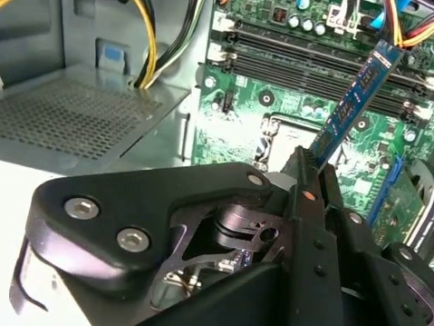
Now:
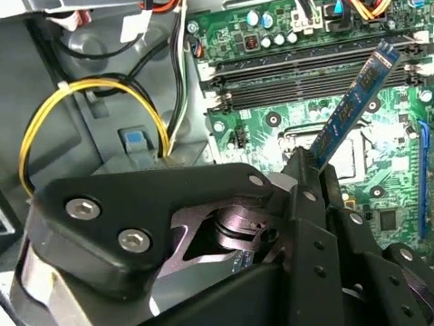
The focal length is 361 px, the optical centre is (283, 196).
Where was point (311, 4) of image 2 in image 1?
[355, 7]
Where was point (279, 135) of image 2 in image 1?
[265, 116]
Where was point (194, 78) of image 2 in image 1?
[205, 22]
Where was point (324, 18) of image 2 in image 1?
[357, 26]
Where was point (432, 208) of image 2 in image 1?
[377, 237]
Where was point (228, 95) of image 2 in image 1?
[234, 56]
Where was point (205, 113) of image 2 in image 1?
[200, 63]
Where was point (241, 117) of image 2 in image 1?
[236, 82]
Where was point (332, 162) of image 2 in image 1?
hidden
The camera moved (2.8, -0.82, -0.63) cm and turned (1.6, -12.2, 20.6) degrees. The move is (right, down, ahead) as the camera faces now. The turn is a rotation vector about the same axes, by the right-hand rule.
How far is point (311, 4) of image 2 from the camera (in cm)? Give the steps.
Same point in image 1: (355, 7)
Lens distortion: small
With the camera's turn undone = (355, 7) rotated by (-1.6, 12.2, -20.6) degrees = (362, -16)
Parallax in x = 362 − 311 = 51 px
Pixels from centre = 362 − 283 = 79 px
Depth = (focal length × move right − pixels from centre × move ahead) / parallax = (361 × 2.8 − 79 × (-0.63)) / 51 = (1010.8 − (-49.77)) / 51 = 1060.57 / 51 = 20.8 cm
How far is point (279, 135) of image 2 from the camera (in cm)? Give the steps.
Same point in image 1: (265, 116)
Lens distortion: small
With the camera's turn undone = (265, 116) rotated by (-1.6, 12.2, -20.6) degrees = (315, 124)
Parallax in x = 315 − 279 = 36 px
Pixels from centre = 315 − 283 = 32 px
Depth = (focal length × move right − pixels from centre × move ahead) / parallax = (361 × 2.8 − 32 × (-0.63)) / 36 = (1010.8 − (-20.16)) / 36 = 1030.96 / 36 = 28.6 cm
